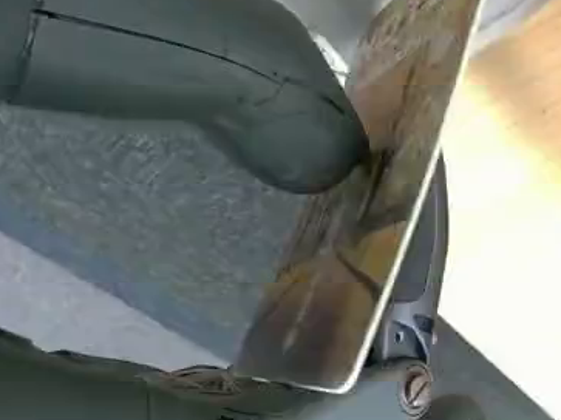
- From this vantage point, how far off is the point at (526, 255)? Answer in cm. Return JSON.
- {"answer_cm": 24.7}
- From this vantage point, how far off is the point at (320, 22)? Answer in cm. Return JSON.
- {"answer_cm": 15.7}
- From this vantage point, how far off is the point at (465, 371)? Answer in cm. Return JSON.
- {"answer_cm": 166.6}
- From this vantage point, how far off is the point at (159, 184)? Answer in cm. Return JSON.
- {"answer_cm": 129.9}
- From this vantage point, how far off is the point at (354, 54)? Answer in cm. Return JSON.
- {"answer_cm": 15.8}
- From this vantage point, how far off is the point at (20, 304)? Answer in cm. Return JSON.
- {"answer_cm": 163.4}
